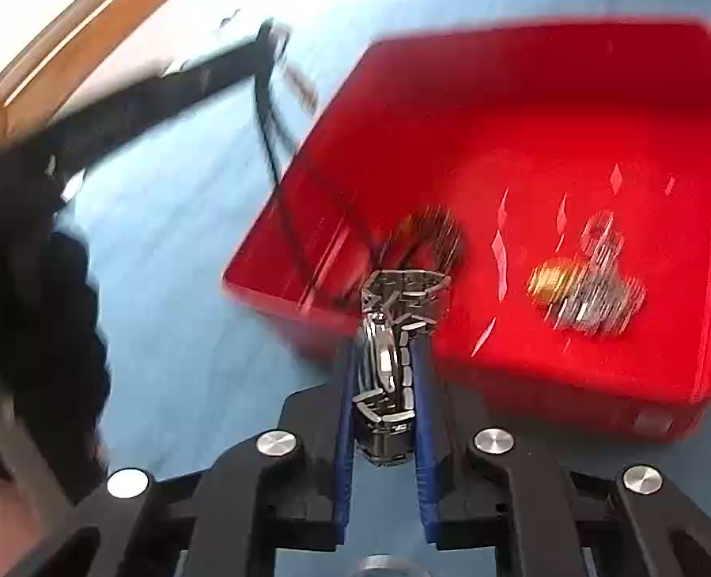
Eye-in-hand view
Depth order question: does the metal watch seen at (390, 357) come after pixel (190, 386) going away from the camera? Reply YES or NO.

NO.

Is pixel (9, 126) nearer the camera than pixel (141, 457), or is it the reverse?

Pixel (141, 457).

What's the z-distance of pixel (647, 322) from the camera in inches? No need to be exact. Don't use digits.

Eight inches.

How far off is pixel (137, 382) from whoever took this picture in inches? No need to be exact. Don't use digits.

Fourteen inches.

how far apart pixel (292, 459) and the metal watch seen at (390, 357)
Give it in inches. No need to be exact. Don't use digits.

Two inches.

Please identify which of pixel (292, 459) and pixel (428, 202) is nearest the camera.

Pixel (292, 459).

